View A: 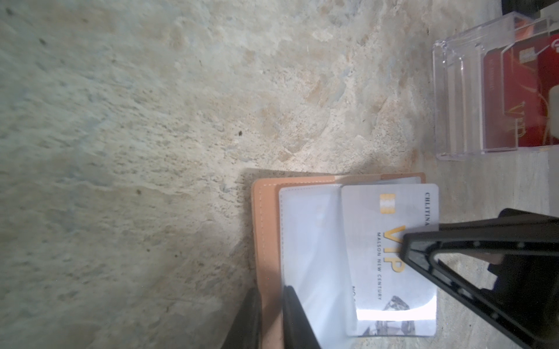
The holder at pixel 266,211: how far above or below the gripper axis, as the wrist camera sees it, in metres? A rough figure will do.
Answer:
Up 0.03 meters.
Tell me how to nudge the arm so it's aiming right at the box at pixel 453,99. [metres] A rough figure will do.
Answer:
Right 0.20 meters, up 0.07 meters.
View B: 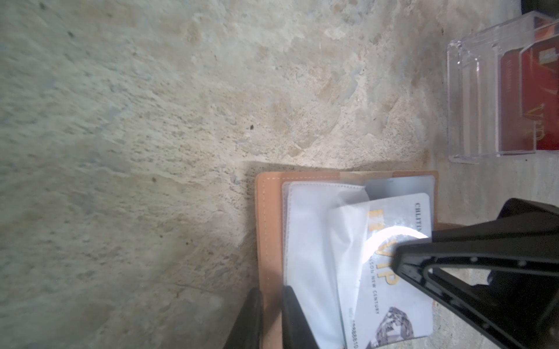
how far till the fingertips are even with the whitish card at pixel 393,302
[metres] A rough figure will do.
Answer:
0.02 meters.
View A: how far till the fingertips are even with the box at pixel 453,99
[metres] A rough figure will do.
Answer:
0.16 meters.
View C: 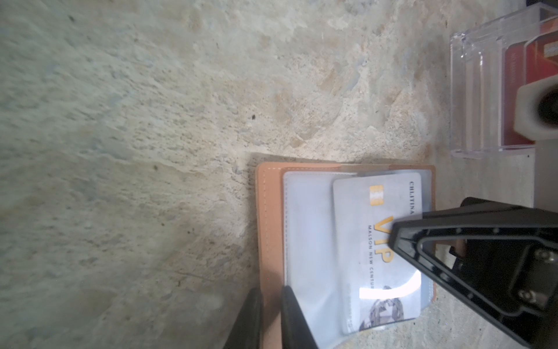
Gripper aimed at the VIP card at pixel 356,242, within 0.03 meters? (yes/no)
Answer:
No.
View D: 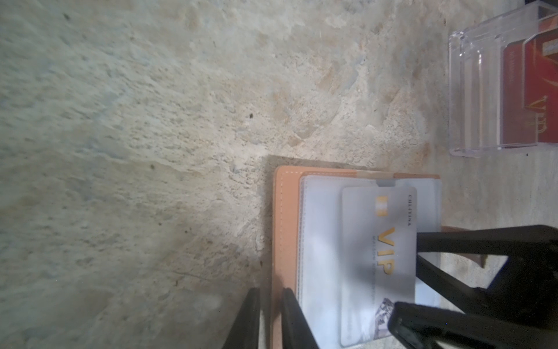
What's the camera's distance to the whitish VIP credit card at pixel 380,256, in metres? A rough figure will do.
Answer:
0.12 meters.
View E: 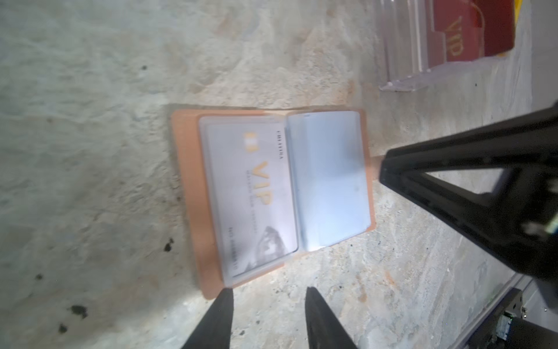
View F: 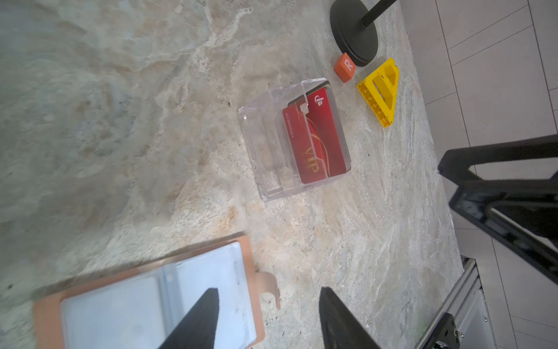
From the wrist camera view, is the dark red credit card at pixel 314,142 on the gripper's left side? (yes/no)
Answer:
No.
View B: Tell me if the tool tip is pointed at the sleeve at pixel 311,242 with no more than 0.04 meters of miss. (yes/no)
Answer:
Yes.
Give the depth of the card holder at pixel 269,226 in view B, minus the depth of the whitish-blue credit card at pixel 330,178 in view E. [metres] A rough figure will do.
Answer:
-0.05 meters.
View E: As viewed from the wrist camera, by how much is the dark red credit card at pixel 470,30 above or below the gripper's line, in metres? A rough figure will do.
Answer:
Up 0.12 meters.
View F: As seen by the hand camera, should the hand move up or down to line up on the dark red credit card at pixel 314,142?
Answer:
Up.
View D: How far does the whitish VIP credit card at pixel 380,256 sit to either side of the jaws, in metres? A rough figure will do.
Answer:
Right 0.07 meters.
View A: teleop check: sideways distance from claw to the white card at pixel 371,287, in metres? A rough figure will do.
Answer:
Right 0.07 meters.
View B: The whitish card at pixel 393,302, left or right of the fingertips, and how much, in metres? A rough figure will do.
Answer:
Right 0.08 meters.
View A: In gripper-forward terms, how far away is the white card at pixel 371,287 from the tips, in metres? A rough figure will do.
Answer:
0.02 meters.
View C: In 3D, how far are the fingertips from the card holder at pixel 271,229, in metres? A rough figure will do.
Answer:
0.03 meters.
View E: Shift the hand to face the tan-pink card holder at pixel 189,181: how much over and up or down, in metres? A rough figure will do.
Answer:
Left 0.05 meters, up 0.04 meters.
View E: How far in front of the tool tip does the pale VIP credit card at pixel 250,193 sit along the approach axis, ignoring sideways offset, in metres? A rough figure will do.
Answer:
0.05 meters.
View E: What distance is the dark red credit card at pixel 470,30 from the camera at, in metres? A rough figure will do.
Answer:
0.17 meters.
